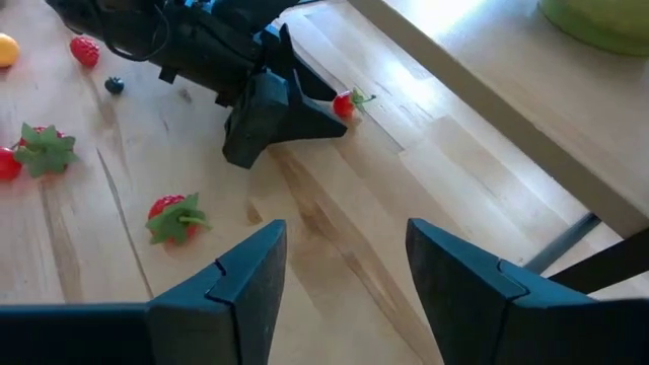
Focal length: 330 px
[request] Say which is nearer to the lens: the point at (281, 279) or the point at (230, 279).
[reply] the point at (230, 279)
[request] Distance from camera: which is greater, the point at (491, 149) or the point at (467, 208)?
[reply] the point at (491, 149)
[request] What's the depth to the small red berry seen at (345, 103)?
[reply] ~31.1 cm
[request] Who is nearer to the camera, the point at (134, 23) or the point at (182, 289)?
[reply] the point at (182, 289)
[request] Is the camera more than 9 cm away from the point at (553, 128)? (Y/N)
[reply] Y
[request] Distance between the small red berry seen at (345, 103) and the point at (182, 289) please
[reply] ~27.1 cm
